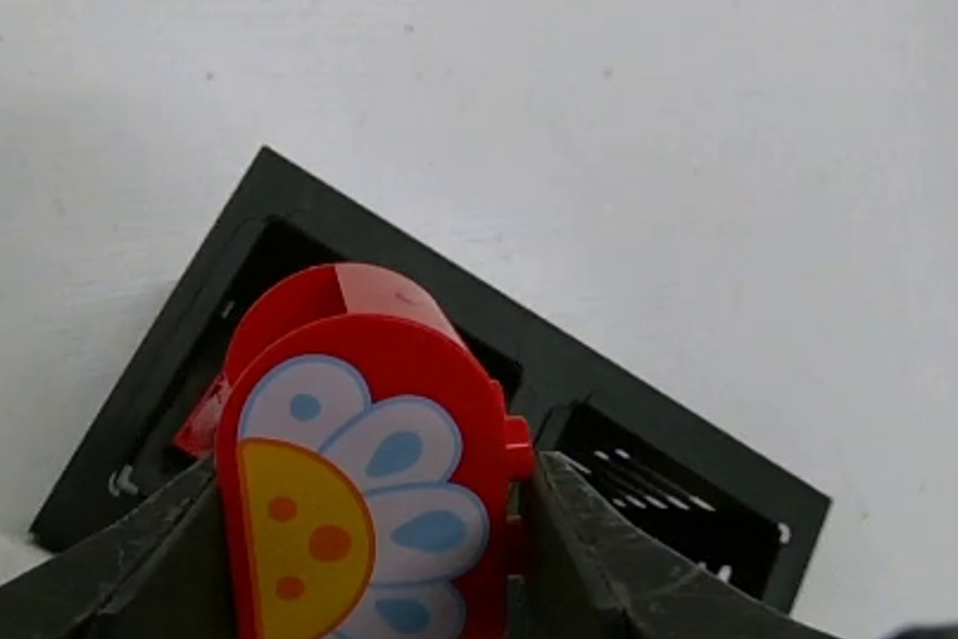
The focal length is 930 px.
Can you tell me the distance from the gripper's fingers to the red flower brick at x=355, y=573? Answer: The red flower brick at x=355, y=573 lies roughly 2.3 cm from the fingertips.
